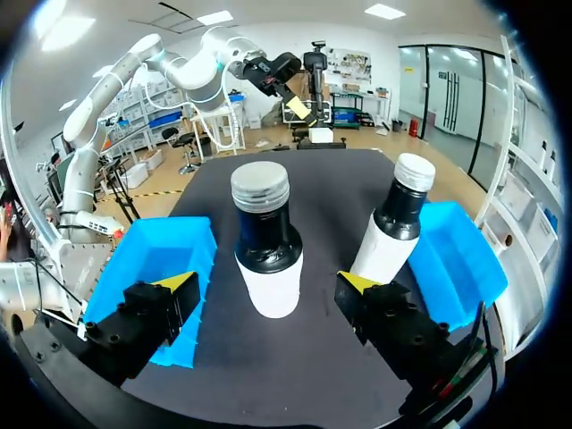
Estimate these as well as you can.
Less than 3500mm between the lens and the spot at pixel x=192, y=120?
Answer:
Yes
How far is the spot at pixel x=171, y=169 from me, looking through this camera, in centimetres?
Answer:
250.6
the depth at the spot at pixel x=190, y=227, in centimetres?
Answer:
29.4
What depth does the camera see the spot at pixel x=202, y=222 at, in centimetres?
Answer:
28.5
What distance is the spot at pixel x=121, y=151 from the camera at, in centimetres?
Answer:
366.7
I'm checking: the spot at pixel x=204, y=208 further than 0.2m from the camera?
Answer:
Yes
